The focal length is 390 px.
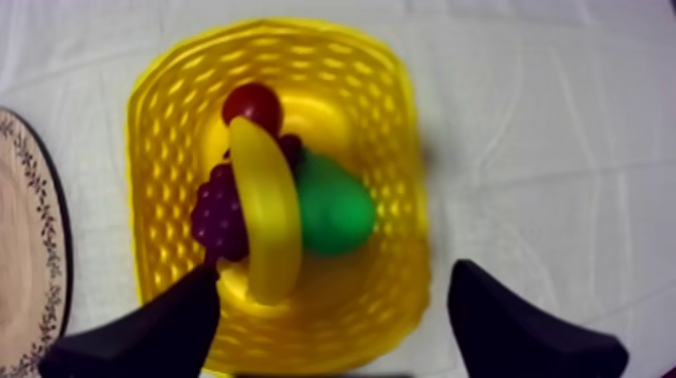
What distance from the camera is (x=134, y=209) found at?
20.8 cm

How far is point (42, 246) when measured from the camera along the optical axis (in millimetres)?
284

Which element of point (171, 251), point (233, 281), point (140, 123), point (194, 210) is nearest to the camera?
point (140, 123)

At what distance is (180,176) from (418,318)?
0.656ft

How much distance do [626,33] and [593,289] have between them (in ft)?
1.074

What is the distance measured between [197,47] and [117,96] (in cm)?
14.5

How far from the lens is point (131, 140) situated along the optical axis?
0.212 m

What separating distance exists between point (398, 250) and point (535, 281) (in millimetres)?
177

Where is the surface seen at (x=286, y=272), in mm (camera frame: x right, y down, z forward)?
(-41, 53, 250)

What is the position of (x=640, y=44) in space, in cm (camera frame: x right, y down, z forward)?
(38.8, -19.5, 38.6)

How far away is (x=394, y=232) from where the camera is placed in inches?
10.84

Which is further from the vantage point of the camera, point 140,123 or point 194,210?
point 194,210

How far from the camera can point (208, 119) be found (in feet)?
1.020

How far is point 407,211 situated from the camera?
25.7 cm

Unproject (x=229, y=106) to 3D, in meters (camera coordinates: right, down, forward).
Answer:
(-0.092, -0.066, 0.288)

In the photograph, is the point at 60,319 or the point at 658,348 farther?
the point at 658,348

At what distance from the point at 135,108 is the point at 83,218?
16.0cm

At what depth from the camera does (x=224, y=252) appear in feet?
0.900

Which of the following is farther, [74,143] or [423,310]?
[74,143]

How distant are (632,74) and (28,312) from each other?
734mm

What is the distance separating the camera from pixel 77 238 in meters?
0.299

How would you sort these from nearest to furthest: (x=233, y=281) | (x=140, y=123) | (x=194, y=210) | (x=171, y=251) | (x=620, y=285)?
(x=140, y=123), (x=171, y=251), (x=194, y=210), (x=233, y=281), (x=620, y=285)

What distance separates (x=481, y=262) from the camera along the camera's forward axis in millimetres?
340
